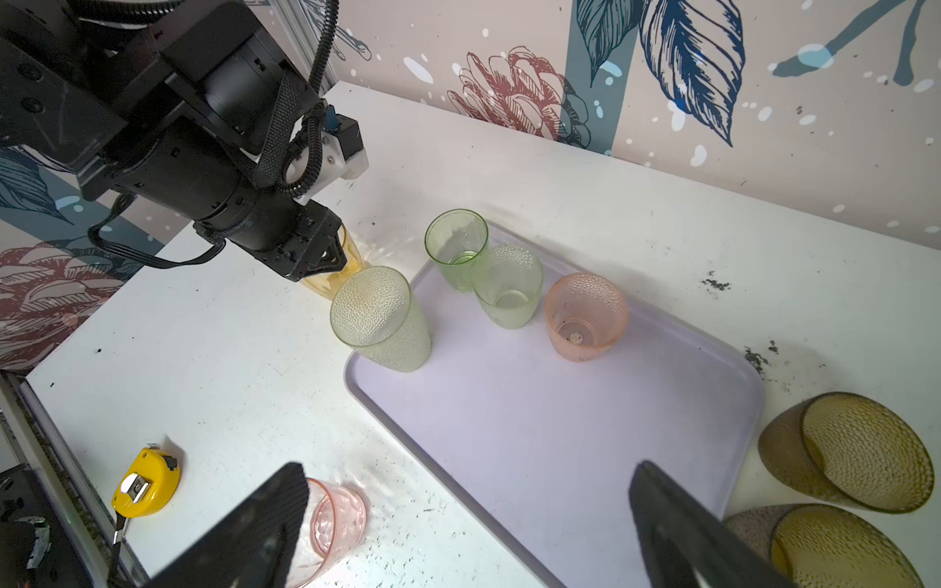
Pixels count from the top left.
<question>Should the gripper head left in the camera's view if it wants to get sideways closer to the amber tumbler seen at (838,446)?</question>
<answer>No</answer>
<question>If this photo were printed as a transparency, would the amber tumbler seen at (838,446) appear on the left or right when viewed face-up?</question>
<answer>Right</answer>
